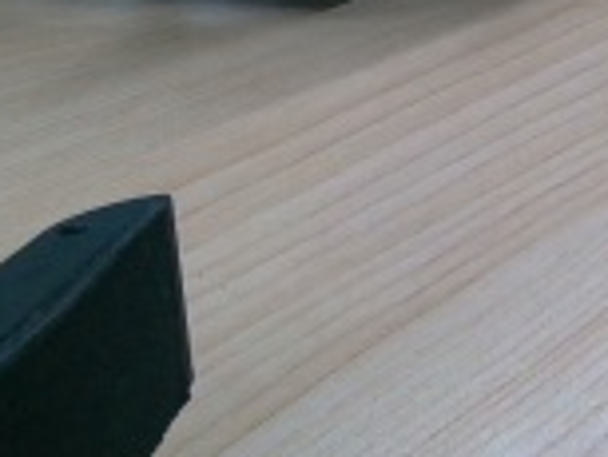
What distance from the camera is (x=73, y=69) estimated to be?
0.291m

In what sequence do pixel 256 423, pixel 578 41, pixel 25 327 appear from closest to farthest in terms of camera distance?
pixel 25 327 < pixel 256 423 < pixel 578 41

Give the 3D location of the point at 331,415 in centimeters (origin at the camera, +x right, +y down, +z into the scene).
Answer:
(0.7, 3.8, 18.4)

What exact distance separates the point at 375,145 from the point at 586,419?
4.16 inches

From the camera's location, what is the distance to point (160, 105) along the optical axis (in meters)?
0.272

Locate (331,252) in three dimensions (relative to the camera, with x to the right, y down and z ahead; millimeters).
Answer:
(8, 6, 219)

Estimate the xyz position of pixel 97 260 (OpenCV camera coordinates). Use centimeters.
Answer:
(-1.8, 0.3, 8.5)

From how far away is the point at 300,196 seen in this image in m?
0.236

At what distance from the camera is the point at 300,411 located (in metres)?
0.185

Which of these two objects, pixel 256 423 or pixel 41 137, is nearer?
pixel 256 423

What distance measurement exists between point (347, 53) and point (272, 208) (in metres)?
0.078

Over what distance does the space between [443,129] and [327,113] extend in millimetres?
35

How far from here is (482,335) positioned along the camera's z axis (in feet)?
0.636

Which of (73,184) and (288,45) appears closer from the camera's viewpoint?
(73,184)

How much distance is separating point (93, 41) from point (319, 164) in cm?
10.3

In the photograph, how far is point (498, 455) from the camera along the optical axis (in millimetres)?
172

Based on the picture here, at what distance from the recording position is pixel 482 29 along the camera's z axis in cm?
29.3

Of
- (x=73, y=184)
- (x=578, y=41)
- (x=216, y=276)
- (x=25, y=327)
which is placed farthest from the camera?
(x=578, y=41)

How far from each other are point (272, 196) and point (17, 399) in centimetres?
16.6

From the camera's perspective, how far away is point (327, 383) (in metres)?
0.189

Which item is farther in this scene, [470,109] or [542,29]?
[542,29]

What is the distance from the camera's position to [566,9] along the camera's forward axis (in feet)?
0.986
